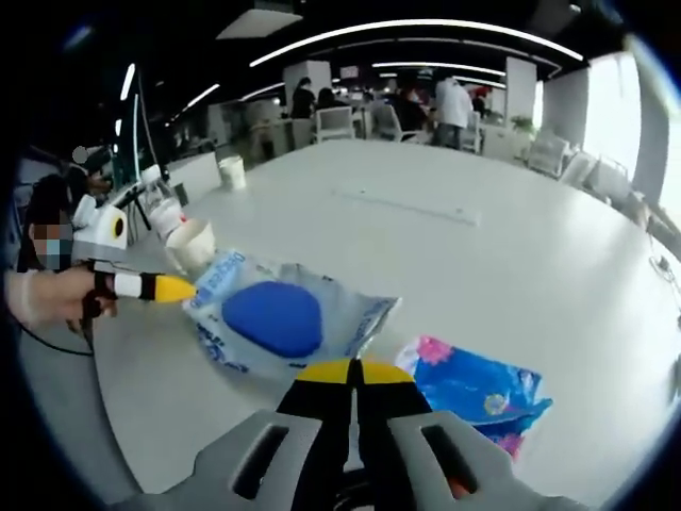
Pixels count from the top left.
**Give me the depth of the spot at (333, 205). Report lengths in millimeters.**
415

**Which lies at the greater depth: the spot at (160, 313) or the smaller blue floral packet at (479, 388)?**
spot at (160, 313)

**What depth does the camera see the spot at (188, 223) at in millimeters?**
256

